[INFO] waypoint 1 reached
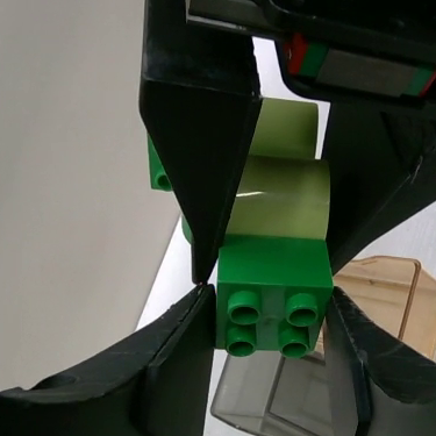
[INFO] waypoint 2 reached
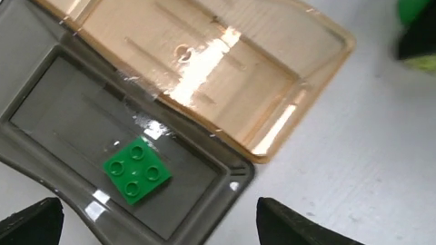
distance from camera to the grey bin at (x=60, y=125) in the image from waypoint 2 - 9.6 inches
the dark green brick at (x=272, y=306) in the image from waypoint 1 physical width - 1.2 inches
